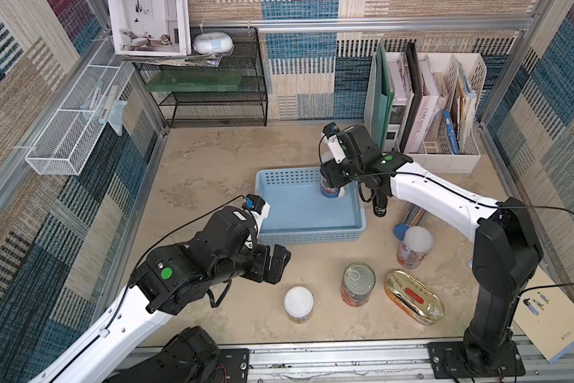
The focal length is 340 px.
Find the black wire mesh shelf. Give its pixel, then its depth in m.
(246, 106), 1.214 m
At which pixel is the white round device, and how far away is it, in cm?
(209, 42), 87.0 cm
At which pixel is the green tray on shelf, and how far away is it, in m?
(211, 81), 1.036 m
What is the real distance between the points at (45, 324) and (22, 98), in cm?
47.8
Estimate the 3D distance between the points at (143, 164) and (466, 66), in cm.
110.9
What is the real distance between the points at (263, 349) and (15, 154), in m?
0.658
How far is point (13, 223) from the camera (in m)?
0.643
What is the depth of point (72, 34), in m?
0.814
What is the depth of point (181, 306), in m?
0.456
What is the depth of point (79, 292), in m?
0.821
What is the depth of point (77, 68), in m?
0.810
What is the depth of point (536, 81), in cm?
98.6
